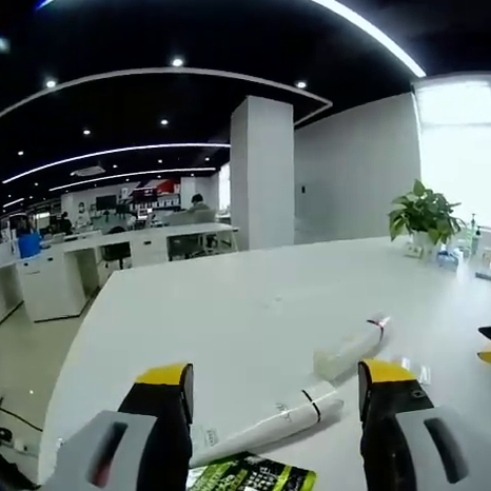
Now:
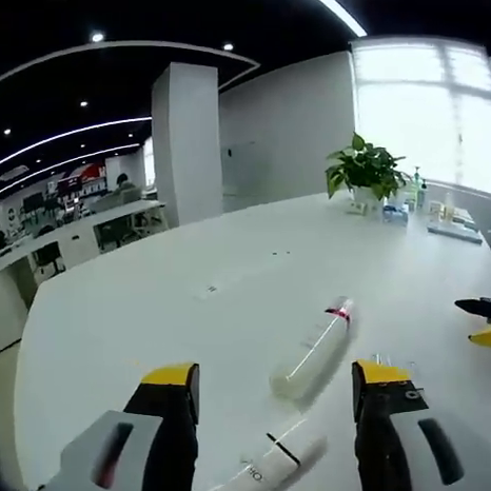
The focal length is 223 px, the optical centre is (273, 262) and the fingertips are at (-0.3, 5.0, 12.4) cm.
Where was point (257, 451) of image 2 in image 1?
[291, 403]
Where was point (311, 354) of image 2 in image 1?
[350, 347]
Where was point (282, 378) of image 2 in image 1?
[325, 358]
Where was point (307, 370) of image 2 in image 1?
[344, 358]
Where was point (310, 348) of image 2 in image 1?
[350, 342]
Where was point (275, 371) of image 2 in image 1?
[320, 350]
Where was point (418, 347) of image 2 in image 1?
[437, 360]
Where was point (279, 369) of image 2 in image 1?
[323, 349]
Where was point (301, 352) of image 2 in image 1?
[342, 343]
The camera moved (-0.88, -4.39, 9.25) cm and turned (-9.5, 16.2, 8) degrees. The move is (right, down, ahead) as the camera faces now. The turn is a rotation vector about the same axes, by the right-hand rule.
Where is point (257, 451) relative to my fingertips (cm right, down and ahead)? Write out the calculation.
In image 1: (291, 403)
Lens distortion: too large to triangulate
Depth ~ 15.1 cm
Right of the camera ~ -1.4 cm
Down from the camera ~ 17.5 cm
Offset = (right, down, depth) - fingertips = (-1.4, 17.5, 15.1) - (-0.3, 5.0, 12.4) = (-1.1, 12.5, 2.7) cm
Between the fingers? no
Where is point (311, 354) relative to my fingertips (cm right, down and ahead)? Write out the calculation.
In image 1: (350, 347)
Lens distortion: noticeable, but triangulation still works here
Corrected for the turn = (350, 347) rotated by (9.5, -16.2, -8) degrees = (290, 297)
Disparity in y = 297 - 354 = -57 px
Pixels from centre = 297 - 262 = 35 px
Depth = (focal length * move down - pixels from centre * move ahead) / disparity = (223 * (-4.39) - 35 * 9.25) / (-57) = (-978.97 - 323.75) / (-57) = -1302.72 / (-57) = 22.9 cm
Right of the camera ~ 4.2 cm
Down from the camera ~ 10.1 cm
Offset = (right, down, depth) - fingertips = (4.2, 10.1, 22.9) - (-0.3, 5.0, 12.4) = (4.5, 5.1, 10.5) cm
Between the fingers? no
